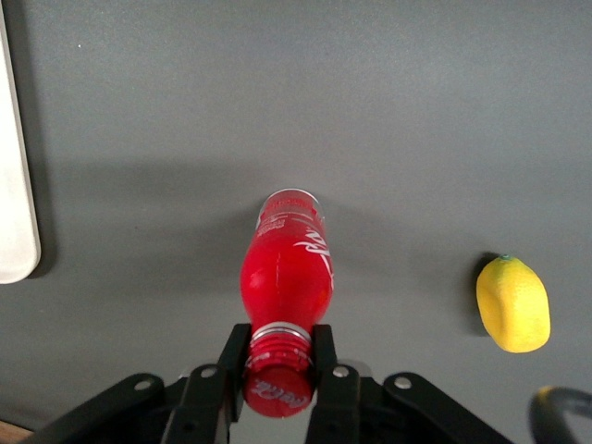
- Any coke bottle in view? Write 1 for yes and 0 for no.
- 1
- Is there a yellow lemon in this image? Write 1 for yes and 0 for no.
- 1
